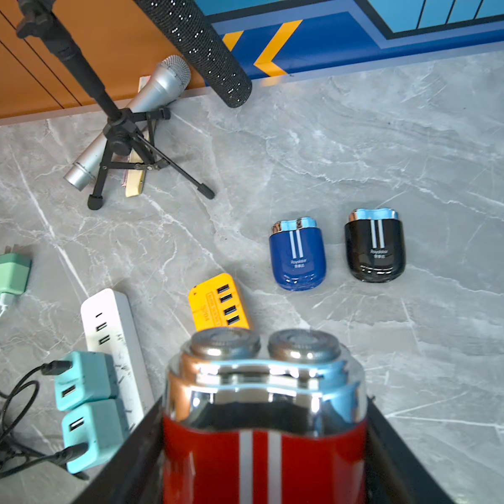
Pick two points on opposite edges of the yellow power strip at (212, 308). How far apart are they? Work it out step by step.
Real span ≈ 5.0 cm
Edge pixels: (193, 316), (241, 299)
Span in the image = √((241 - 193)² + (316 - 299)²) = 51 px
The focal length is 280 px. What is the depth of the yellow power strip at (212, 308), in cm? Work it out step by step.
Depth = focal length · real span / span in the image = 280 · 5.0 / 51 = 27.5 cm
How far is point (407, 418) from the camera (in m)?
0.244
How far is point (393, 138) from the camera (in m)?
0.352
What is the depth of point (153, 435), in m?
0.076
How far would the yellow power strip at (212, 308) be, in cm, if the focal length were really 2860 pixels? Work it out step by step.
Depth = focal length · real span / span in the image = 2860 · 5.0 / 51 = 280.4 cm
